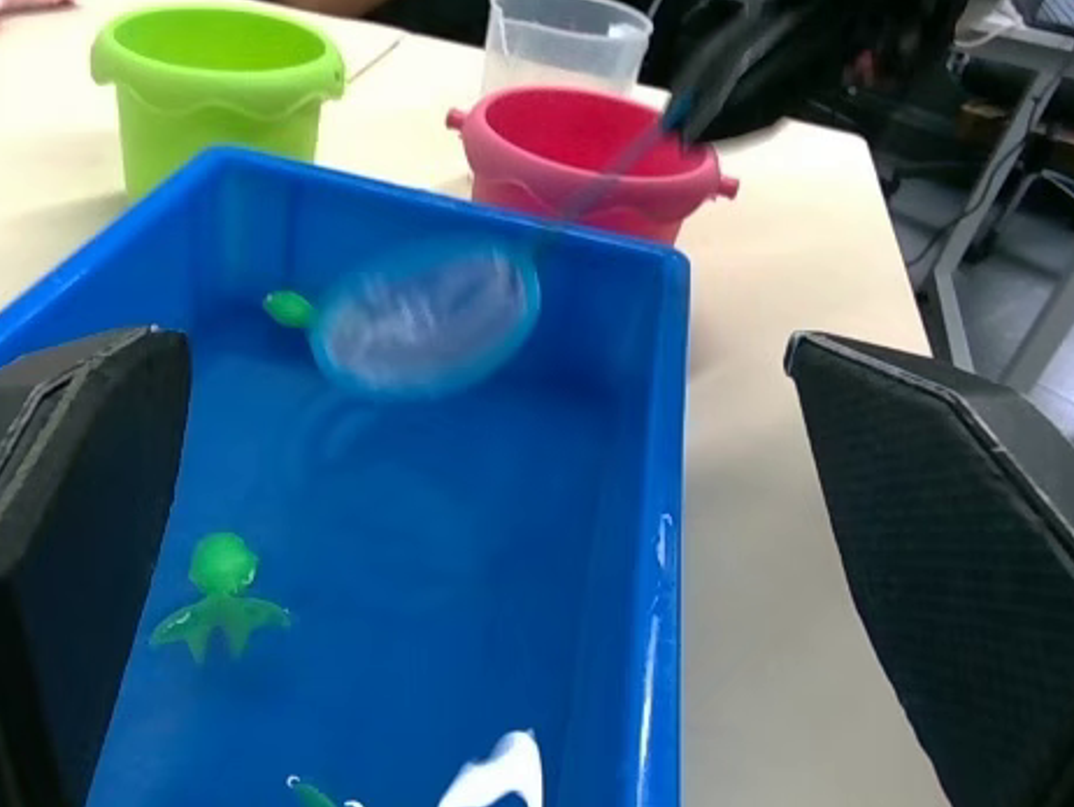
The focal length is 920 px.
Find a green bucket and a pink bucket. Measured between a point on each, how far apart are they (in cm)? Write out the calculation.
Green bucket: pixel (205, 77), depth ≈ 39.1 cm
Pink bucket: pixel (542, 136), depth ≈ 45.8 cm
Difference across the image ≈ 15.0 cm
Depth difference = 45.8 - 39.1 = 6.7 cm
Total distance = √(difference across the image² + depth difference²) = √(15.0² + 6.7²) = 16.4 cm
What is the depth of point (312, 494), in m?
0.303
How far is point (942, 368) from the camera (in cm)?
8.0
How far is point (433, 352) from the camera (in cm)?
35.1
